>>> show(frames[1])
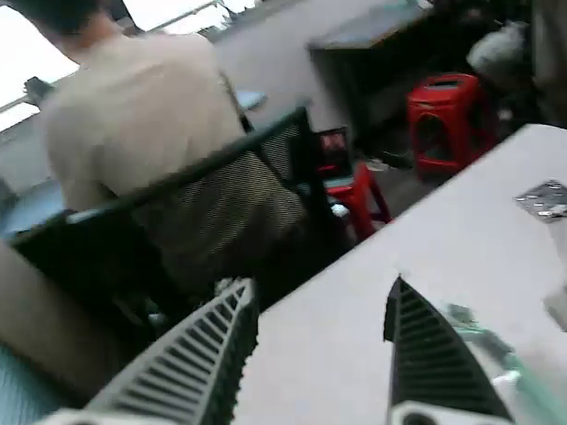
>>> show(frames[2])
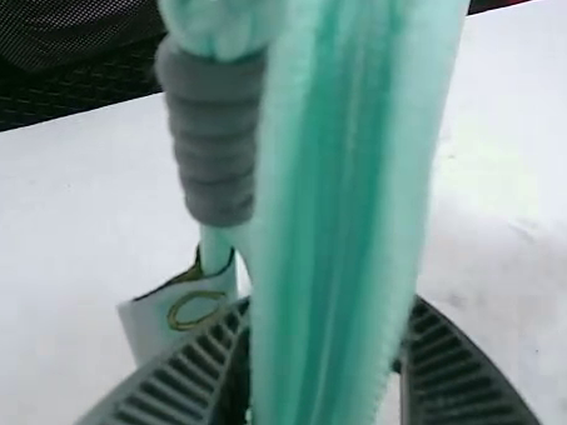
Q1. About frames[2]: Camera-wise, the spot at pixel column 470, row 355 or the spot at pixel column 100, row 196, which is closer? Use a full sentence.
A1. Looking at the spot at pixel column 470, row 355 and the spot at pixel column 100, row 196, the camera sits closer to the spot at pixel column 470, row 355.

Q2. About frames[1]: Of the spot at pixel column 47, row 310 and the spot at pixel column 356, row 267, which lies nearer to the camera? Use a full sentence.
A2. Of the spot at pixel column 47, row 310 and the spot at pixel column 356, row 267, the shallower in depth is the spot at pixel column 356, row 267.

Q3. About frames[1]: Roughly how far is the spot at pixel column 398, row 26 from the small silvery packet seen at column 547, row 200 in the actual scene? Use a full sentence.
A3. The vector from the spot at pixel column 398, row 26 to the small silvery packet seen at column 547, row 200 has a length of 1478mm.

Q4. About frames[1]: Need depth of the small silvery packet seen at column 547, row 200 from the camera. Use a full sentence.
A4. Relative to the camera, the small silvery packet seen at column 547, row 200 sits at a depth of 554mm.

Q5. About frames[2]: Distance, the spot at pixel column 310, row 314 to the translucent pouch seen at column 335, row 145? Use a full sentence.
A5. From the spot at pixel column 310, row 314 to the translucent pouch seen at column 335, row 145 it is 32mm.

